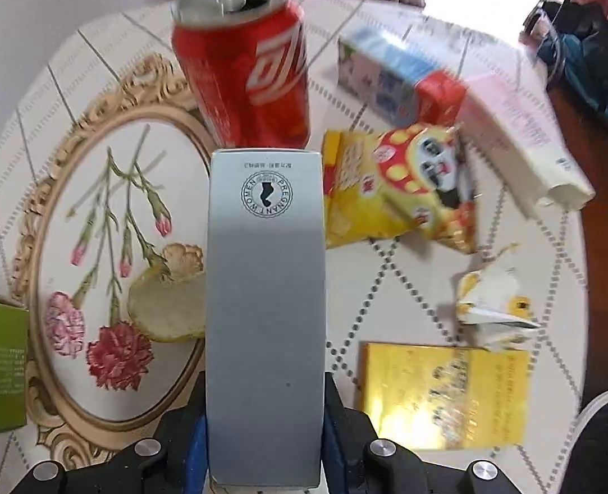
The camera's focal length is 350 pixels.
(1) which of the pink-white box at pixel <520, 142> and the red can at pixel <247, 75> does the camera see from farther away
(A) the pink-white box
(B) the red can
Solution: A
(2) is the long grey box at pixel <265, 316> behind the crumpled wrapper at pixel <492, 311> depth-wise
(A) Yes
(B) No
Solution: B
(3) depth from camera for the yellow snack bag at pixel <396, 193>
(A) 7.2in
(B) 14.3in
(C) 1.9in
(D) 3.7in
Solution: A
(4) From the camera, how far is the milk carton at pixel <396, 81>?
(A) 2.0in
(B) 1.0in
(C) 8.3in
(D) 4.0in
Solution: C
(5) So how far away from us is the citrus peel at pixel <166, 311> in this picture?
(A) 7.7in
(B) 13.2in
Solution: A
